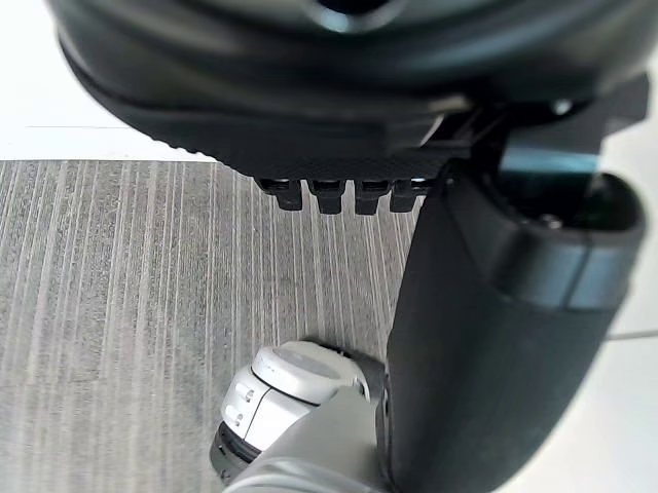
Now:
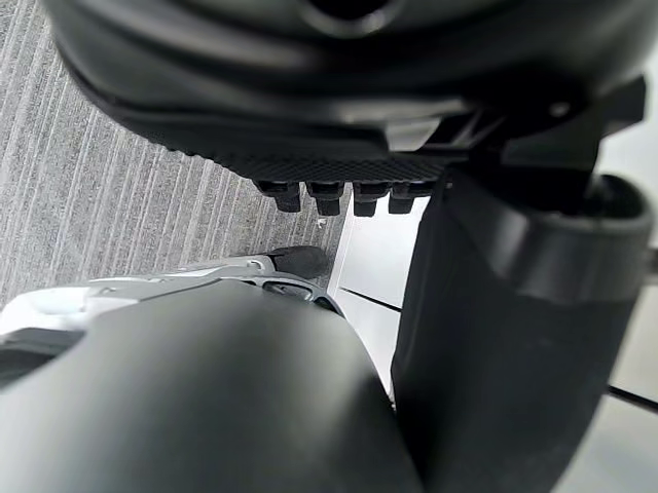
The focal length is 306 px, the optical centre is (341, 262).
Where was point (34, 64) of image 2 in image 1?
[145, 242]
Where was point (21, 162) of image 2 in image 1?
[154, 334]
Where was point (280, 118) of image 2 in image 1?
on the gripper
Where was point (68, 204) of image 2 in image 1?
[208, 359]
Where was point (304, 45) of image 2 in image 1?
on the gripper
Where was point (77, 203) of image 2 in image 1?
[216, 355]
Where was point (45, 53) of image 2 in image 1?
[153, 231]
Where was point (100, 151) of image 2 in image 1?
[224, 299]
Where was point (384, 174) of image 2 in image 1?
on the gripper
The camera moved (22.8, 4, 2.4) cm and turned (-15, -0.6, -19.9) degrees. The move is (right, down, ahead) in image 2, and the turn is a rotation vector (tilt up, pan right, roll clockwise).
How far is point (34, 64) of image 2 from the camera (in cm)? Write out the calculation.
Match in image 1: (145, 242)
Lens distortion: too large to triangulate
Depth by eye ≈ 51.3 cm
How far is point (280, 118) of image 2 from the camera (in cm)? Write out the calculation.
Match in image 1: it moves with the camera, so can't triangulate
Depth by eye ≈ 5.2 cm
